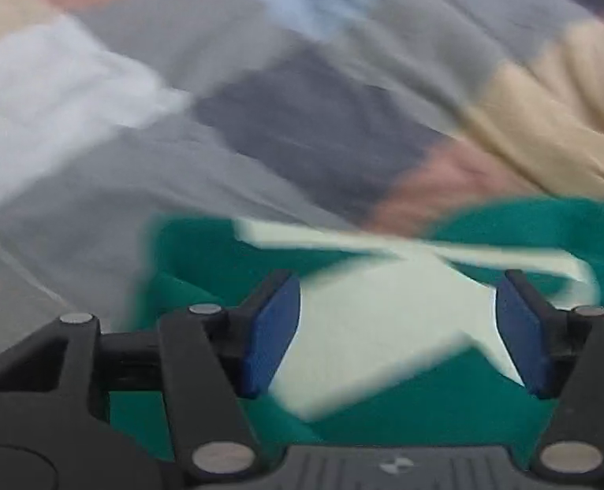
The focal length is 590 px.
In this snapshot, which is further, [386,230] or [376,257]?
[386,230]

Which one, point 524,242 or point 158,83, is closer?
point 524,242

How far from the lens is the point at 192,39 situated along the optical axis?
54.2 cm

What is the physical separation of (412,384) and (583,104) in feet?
1.83

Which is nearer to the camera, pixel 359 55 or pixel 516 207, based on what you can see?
pixel 516 207

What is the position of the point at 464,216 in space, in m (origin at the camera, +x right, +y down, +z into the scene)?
(0.111, -0.019, 0.399)

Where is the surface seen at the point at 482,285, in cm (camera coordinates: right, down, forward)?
(9.0, 2.2, 29.6)

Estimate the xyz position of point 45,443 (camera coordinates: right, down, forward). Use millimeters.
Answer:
(-33, 26, 68)

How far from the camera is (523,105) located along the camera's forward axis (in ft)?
1.92

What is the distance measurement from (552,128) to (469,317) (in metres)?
0.39

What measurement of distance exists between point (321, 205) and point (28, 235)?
0.21 meters

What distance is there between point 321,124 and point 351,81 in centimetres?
9.1

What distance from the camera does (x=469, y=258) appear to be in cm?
30.9

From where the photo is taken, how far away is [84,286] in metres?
0.33

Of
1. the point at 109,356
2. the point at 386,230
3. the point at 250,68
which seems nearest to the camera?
the point at 109,356

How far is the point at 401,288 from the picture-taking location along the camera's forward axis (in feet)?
0.93

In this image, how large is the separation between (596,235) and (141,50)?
1.366ft

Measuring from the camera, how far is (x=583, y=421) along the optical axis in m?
0.07

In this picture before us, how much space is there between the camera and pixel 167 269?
10.52 inches

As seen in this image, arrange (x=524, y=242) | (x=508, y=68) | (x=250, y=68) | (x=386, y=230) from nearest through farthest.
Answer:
(x=524, y=242) → (x=386, y=230) → (x=250, y=68) → (x=508, y=68)

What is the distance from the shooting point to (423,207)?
473mm

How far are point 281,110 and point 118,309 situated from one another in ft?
0.83

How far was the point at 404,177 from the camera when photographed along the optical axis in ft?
1.63
